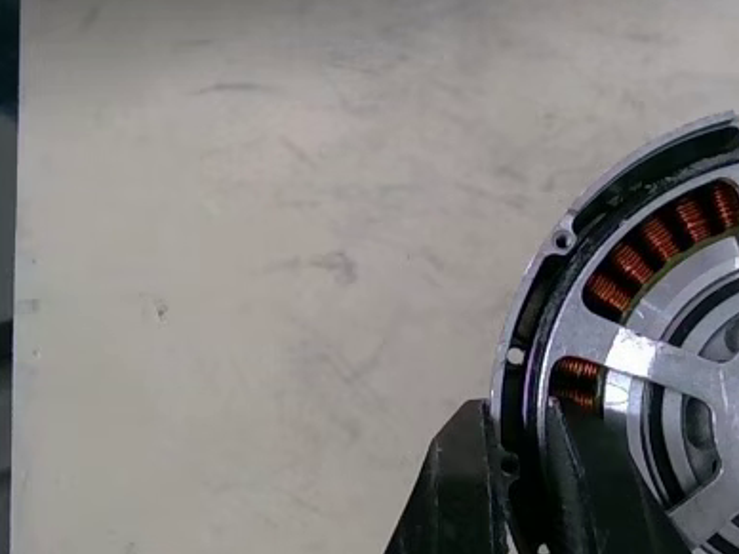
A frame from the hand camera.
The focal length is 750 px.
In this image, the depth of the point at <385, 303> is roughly 164 millimeters.
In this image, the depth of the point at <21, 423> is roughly 191 millimeters.
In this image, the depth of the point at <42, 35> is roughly 214 millimeters.
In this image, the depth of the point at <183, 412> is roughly 171 millimeters.
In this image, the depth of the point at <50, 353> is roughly 187 millimeters.
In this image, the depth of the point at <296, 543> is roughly 154 millimeters.
